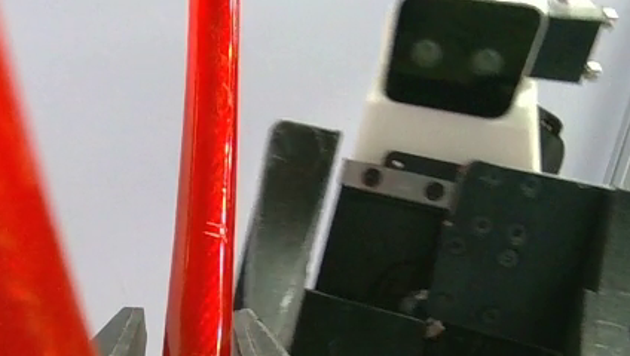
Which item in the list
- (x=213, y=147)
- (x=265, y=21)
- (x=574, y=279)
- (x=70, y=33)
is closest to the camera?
(x=213, y=147)

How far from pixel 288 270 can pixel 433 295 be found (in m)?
0.05

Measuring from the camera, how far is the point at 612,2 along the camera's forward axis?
0.72m

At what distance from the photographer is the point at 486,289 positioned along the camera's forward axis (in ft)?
0.66

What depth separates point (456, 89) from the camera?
0.22 metres

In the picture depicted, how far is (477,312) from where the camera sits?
0.20 metres

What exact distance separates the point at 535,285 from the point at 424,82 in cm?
7.2

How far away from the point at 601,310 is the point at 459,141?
2.86 inches

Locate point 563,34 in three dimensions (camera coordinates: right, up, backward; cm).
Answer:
(7.2, 4.2, -21.1)

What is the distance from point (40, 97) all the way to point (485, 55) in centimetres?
50.7

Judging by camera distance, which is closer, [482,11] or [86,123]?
[482,11]

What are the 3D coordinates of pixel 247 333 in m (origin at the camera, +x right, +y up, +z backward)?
(-0.013, -0.030, -0.120)

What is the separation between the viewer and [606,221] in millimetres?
194

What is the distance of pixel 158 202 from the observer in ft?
2.13

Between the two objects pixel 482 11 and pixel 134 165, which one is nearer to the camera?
pixel 482 11

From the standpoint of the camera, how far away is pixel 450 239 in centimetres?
20.3

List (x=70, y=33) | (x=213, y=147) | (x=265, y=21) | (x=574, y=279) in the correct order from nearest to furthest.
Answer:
(x=213, y=147) < (x=574, y=279) < (x=70, y=33) < (x=265, y=21)

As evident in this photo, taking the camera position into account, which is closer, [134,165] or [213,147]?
[213,147]

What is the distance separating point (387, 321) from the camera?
0.635 ft

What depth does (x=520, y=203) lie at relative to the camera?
203 millimetres

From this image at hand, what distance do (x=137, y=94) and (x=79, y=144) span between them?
0.08 m

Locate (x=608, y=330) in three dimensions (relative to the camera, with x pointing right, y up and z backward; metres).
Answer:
(0.073, -0.039, -0.175)

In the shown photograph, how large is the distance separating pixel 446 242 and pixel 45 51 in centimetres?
51.4
